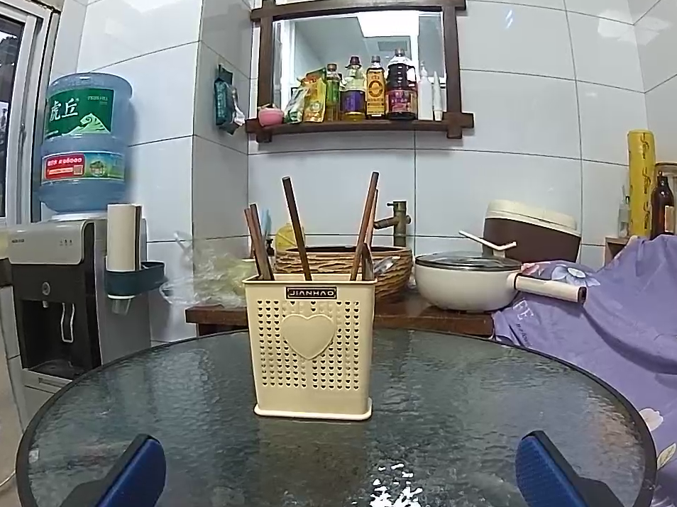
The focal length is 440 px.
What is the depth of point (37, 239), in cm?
93.0
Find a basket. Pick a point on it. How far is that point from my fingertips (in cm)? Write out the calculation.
Where the fingertips would meet: at (342, 427), depth ~ 12.9 cm
Basket: at (309, 332), depth ~ 46.4 cm
Forward = object depth - fingertip depth = 46.4 - 12.9 = 33.5 cm
Right of the fingertips ~ -3.2 cm
Down from the fingertips ~ -1.0 cm
Distance = sqrt(forward**2 + right**2 + down**2) = sqrt(33.5**2 + (-3.2)**2 + (-1.0)**2) = 33.7 cm
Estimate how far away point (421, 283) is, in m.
1.10
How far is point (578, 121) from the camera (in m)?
1.27
